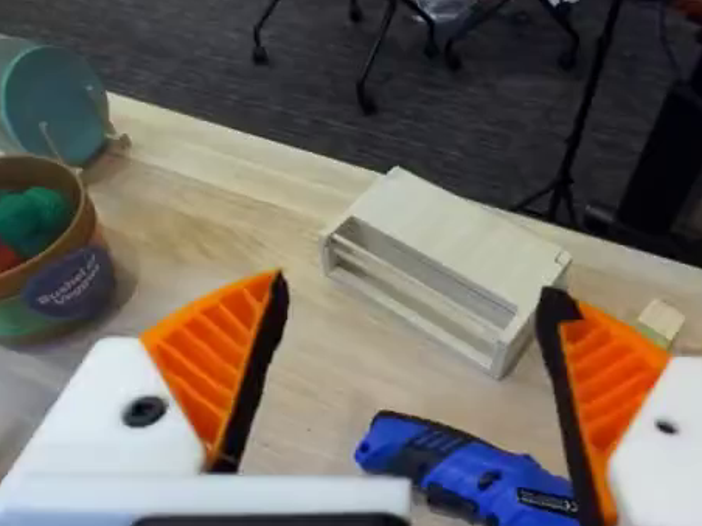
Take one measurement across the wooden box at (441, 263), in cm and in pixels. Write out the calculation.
Actual size ≈ 12.0 cm
Endpoints: (407, 319), (478, 203)
Size in the image = √((478 - 407)² + (319 - 203)²) = 136 px
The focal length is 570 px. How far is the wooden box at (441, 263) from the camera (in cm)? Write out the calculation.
Distance = focal length · actual size / size in the image = 570 · 12.0 / 136 = 50.3 cm
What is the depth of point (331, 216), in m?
0.57
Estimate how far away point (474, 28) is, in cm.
252.0
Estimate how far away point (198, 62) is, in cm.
234.6
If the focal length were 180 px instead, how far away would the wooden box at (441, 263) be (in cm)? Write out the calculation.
Distance = focal length · actual size / size in the image = 180 · 12.0 / 136 = 15.9 cm
